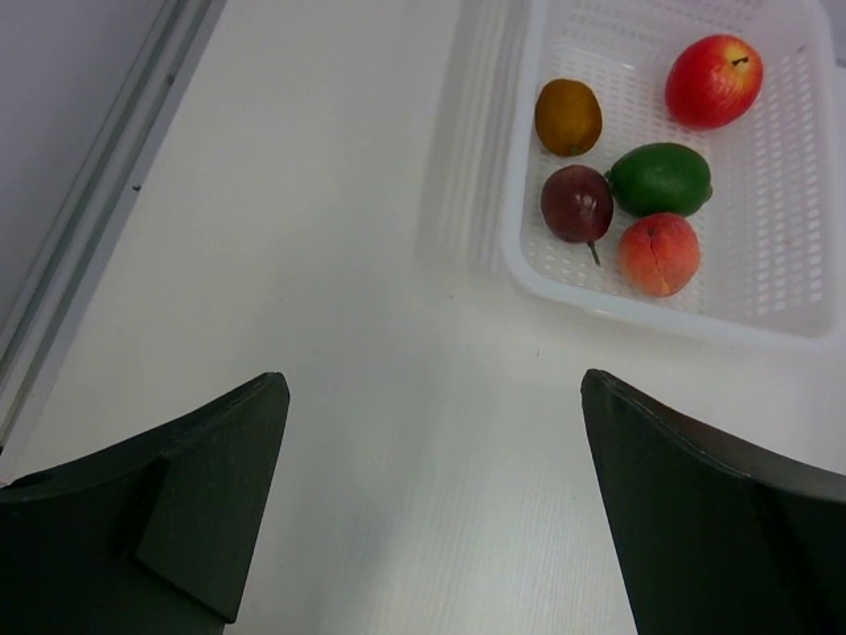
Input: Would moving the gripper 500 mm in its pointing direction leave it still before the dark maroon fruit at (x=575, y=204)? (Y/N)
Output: N.
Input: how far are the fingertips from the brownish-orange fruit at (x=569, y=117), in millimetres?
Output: About 370 mm.
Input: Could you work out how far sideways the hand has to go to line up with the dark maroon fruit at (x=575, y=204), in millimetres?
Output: Looks like 113 mm to the right.
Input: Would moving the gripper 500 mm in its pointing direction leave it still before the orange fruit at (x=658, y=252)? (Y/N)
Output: N.
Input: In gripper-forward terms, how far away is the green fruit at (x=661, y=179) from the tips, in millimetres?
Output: The green fruit at (x=661, y=179): 281 mm.
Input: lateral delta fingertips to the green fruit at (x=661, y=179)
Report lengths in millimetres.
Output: Approximately 187 mm to the right.
